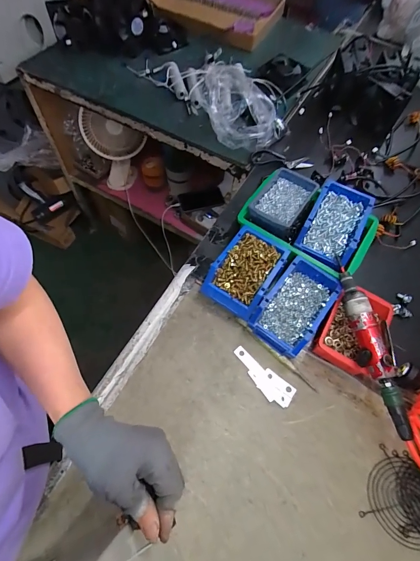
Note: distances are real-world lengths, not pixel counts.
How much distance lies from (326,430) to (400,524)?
0.494ft

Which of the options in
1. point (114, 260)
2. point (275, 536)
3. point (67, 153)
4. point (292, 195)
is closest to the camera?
point (275, 536)

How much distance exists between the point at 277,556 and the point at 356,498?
0.472 feet

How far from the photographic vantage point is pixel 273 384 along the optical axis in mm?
537

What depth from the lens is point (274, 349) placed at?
545 millimetres

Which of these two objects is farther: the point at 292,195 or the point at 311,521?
the point at 292,195

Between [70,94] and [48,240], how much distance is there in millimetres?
760

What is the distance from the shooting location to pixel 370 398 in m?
0.54

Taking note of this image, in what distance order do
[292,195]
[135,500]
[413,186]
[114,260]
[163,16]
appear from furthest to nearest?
[114,260], [163,16], [413,186], [292,195], [135,500]

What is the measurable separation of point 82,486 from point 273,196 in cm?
61.4

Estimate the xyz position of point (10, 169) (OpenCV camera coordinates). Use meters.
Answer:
(-0.800, -0.444, 1.233)

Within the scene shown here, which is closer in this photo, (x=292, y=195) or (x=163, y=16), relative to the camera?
(x=292, y=195)

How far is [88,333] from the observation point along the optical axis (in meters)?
1.35

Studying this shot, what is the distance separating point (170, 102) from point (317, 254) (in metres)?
0.61

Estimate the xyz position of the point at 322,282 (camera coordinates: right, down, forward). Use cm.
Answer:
(21.4, 0.4, 58.6)

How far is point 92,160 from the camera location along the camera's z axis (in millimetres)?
1202

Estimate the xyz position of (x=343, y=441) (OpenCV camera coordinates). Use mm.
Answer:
(218, 262, 503)

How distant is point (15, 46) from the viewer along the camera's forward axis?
3.560 feet

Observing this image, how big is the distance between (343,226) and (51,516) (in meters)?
0.67

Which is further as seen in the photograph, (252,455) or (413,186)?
(413,186)

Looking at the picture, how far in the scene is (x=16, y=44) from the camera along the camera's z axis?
1078 millimetres

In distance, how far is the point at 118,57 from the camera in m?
0.94

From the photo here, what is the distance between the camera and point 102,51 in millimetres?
936
